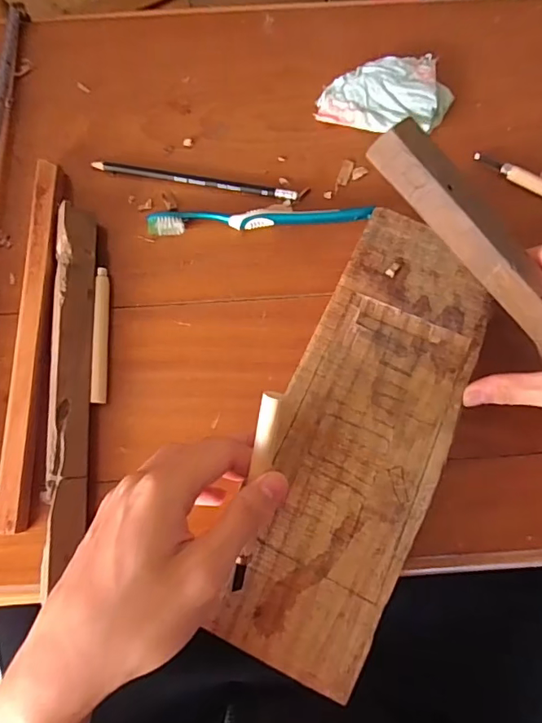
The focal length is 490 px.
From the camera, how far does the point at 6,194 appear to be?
0.422 meters

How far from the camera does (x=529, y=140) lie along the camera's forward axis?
42.0 centimetres

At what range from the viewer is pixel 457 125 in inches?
16.64

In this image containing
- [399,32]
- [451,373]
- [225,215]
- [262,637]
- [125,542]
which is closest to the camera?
[125,542]

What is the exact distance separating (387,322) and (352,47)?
0.929 ft

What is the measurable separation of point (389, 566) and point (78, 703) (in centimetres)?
18.3

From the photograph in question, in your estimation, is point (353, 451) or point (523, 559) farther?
point (523, 559)

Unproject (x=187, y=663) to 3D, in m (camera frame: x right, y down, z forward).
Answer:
(-0.071, 0.260, 0.432)

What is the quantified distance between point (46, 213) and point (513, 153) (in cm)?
39.4

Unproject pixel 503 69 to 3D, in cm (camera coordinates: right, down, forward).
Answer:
(21.3, -26.8, 43.9)

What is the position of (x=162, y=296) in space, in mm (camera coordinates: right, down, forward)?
(-86, -52, 391)

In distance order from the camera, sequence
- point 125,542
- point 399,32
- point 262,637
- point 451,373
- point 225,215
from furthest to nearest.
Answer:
1. point 399,32
2. point 225,215
3. point 451,373
4. point 262,637
5. point 125,542

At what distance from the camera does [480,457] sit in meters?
0.370

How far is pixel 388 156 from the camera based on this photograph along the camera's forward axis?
0.293 m

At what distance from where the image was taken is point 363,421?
0.328 metres

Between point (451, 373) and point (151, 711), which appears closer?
point (451, 373)

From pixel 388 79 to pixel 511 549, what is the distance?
39.3 centimetres

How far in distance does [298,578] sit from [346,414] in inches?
4.19

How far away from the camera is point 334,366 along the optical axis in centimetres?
33.6

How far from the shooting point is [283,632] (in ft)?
0.989

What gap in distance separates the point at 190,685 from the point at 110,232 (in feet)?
1.265

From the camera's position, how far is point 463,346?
338 millimetres
